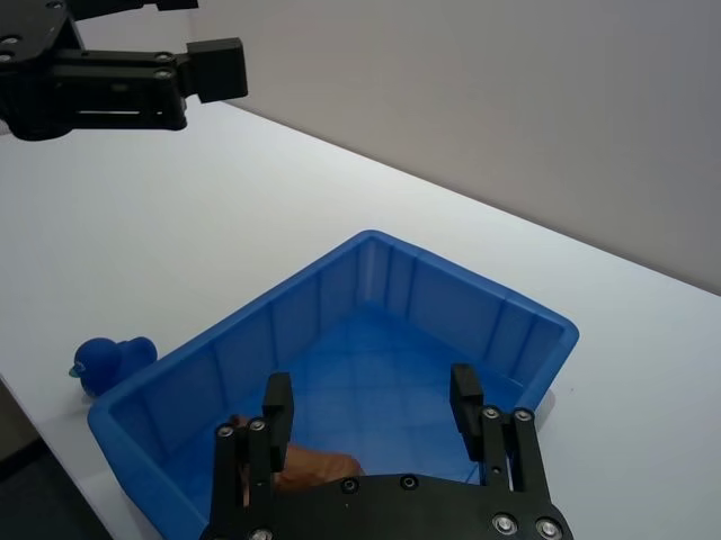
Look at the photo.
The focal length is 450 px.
### How far is the spot at x=471, y=335 from where the picture was taken?
A: 26.9 inches
B: 13.5 inches
B

### Please determine whether the spot at x=681, y=410 is closer to the camera than the spot at x=509, y=102.
A: No
B: Yes
B

### What is the true 3D distance from the spot at x=311, y=176 to the spot at x=681, y=410?
A: 81.8 inches
B: 18.4 inches
C: 38.8 inches
B

### Which is the far one, the spot at x=598, y=362 or the spot at x=311, y=176?
A: the spot at x=598, y=362
B: the spot at x=311, y=176
B

### Work out how far the spot at x=250, y=41 is from the camera's viewpoint.
A: 112.4 inches
B: 14.2 inches
C: 28.3 inches
D: 56.4 inches
C

### Find the distance between the spot at x=250, y=41 and the spot at x=509, y=102.
A: 17.7 inches
B: 38.1 inches
A

### What depth would a depth sensor at the camera report for the spot at x=630, y=143?
A: 11.4 inches
B: 26.1 inches
C: 17.3 inches
D: 7.5 inches
C

